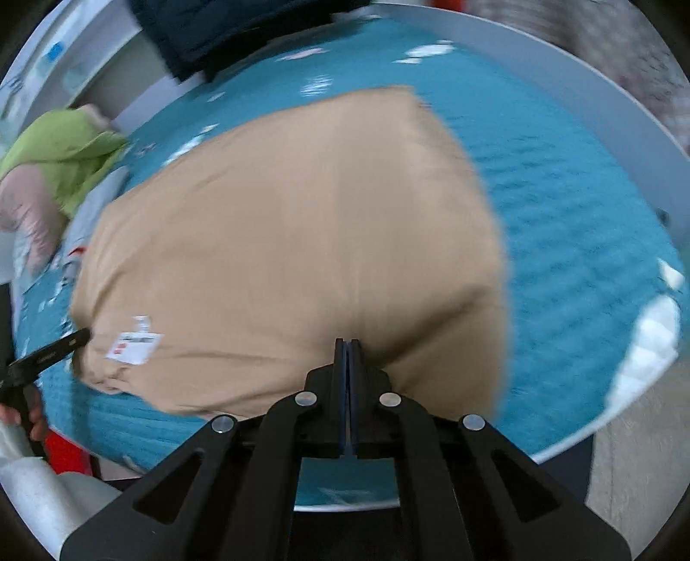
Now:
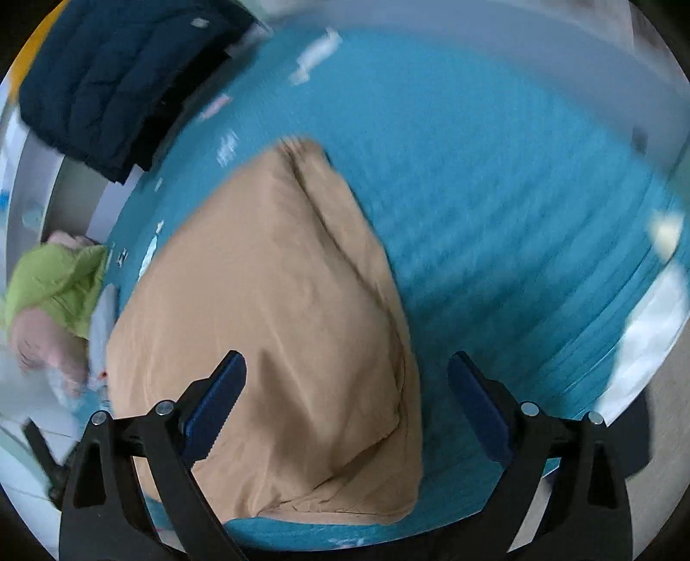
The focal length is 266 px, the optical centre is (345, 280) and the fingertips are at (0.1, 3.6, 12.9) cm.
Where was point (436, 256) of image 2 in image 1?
[521, 218]
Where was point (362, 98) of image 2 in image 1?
[470, 95]
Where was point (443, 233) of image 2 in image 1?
[524, 207]
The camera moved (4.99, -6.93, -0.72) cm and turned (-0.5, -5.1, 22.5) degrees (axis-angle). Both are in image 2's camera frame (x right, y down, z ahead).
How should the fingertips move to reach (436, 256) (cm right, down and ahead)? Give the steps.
In image 1: (521, 218)
Lens distortion: too large to triangulate
Depth ≈ 13.8 cm
Right of the camera ≈ 4.9 cm
Down from the camera ≈ -1.3 cm
Offset = (right, down, depth) - fingertips = (4.9, -1.3, 13.8) - (0.1, 3.6, 12.9) = (4.8, -4.9, 0.9) cm
Between the fingers? no
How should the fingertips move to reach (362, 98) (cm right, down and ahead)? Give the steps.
In image 1: (470, 95)
Lens distortion: too large to triangulate
Depth ≈ 21.5 cm
Right of the camera ≈ 1.7 cm
Down from the camera ≈ -17.8 cm
Offset = (right, down, depth) - fingertips = (1.7, -17.8, 21.5) - (0.1, 3.6, 12.9) = (1.6, -21.4, 8.6) cm
Between the fingers? no
